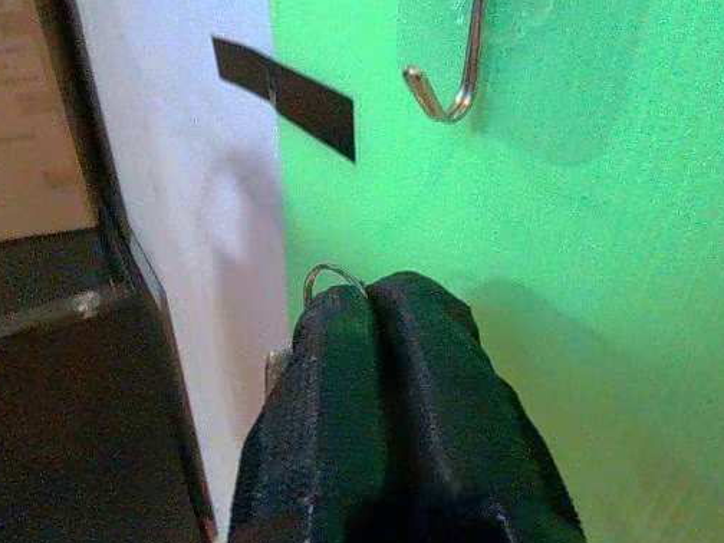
From where the picture was taken, the bare hook located at (473, 49) is about 107 mm away.
Along the camera's viewing axis, the point at (371, 122) is 149 mm out.
Relative to the point at (581, 29), the point at (387, 223) is further back by 67 mm.
